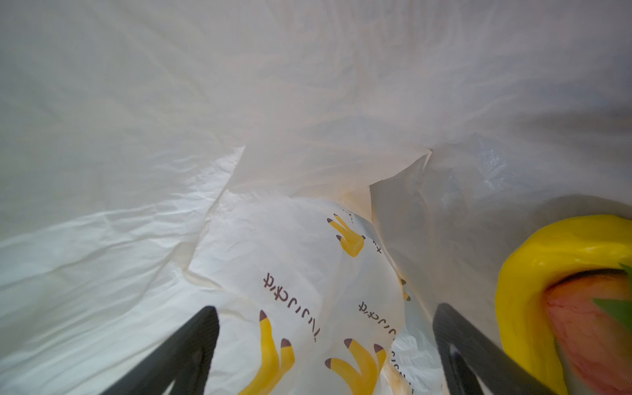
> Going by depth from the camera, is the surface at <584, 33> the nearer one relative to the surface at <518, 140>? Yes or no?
Yes.
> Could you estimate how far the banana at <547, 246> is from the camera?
142 mm.
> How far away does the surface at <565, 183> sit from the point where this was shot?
134 mm.
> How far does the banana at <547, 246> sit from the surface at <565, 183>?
38 mm.
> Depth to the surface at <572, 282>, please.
138 mm.
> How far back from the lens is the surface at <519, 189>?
158 mm.
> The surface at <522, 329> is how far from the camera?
153 mm.
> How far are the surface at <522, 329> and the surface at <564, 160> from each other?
109 mm.
